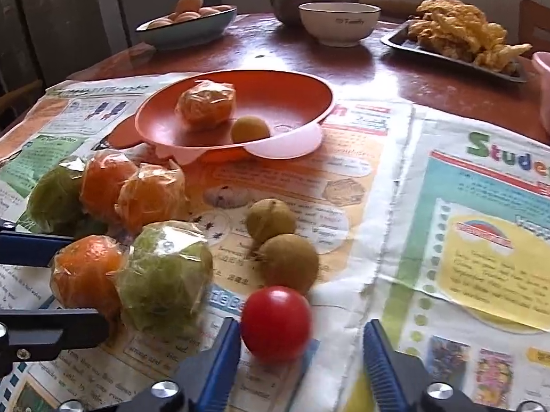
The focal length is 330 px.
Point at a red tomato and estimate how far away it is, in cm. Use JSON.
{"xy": [277, 315], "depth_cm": 11.3}
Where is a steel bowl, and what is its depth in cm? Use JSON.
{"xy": [285, 0], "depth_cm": 42.7}
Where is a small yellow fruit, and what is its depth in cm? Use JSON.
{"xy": [247, 128], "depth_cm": 19.7}
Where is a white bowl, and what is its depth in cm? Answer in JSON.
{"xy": [339, 24], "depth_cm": 35.1}
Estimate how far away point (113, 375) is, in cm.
11.9
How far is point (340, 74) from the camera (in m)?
0.318
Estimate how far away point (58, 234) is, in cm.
17.0
